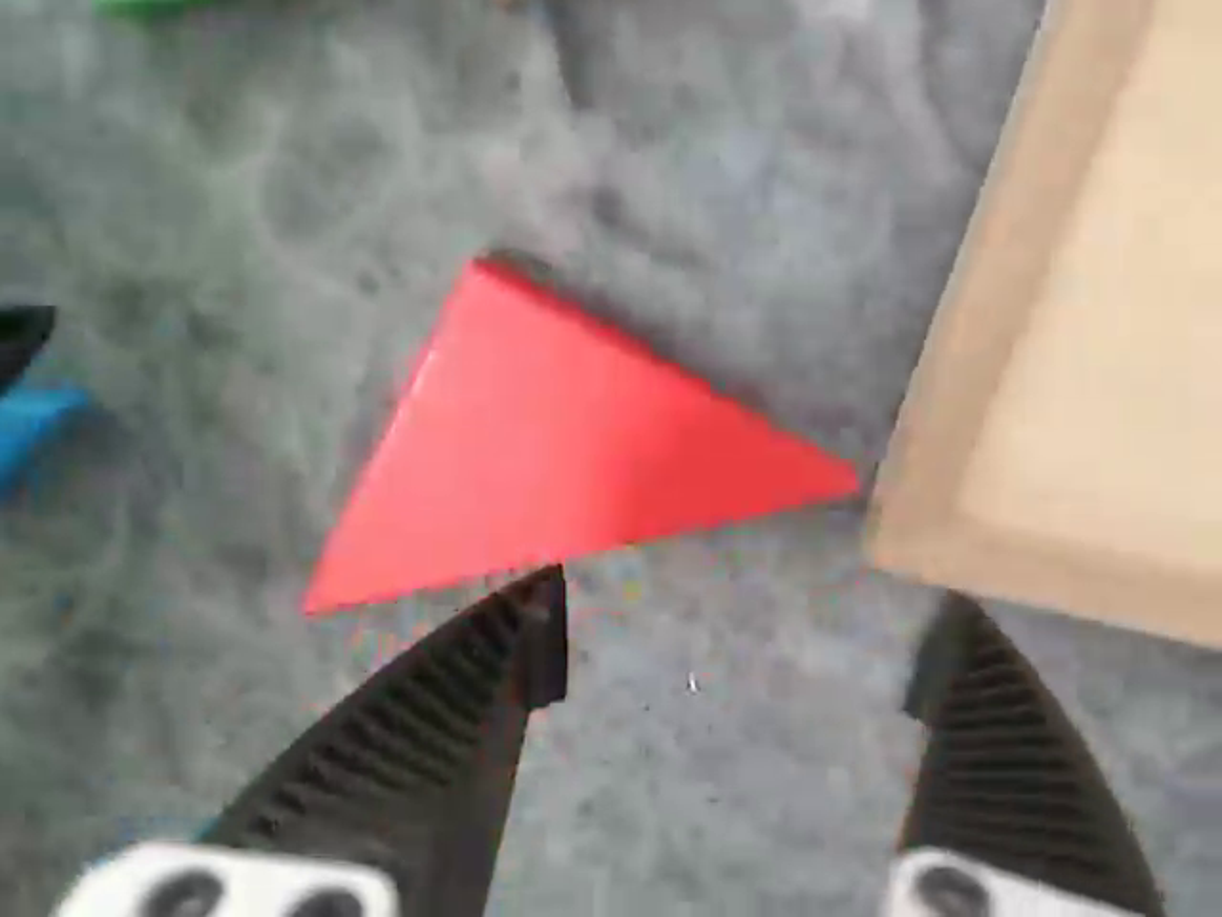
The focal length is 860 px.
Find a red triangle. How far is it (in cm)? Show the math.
Pixel: (545, 440)
Edge pixels: (521, 278), (583, 552)
Size in pixels = √((583 - 521)² + (552 - 278)²) = 281 px
Real size ≈ 4.3 cm
Distance = focal length × real size / size in pixels = 860 × 4.3 / 281 = 13.2 cm
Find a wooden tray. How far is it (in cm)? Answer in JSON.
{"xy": [1054, 467], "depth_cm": 13.8}
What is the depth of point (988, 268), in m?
0.122
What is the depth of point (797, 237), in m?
0.130
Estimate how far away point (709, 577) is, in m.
0.149
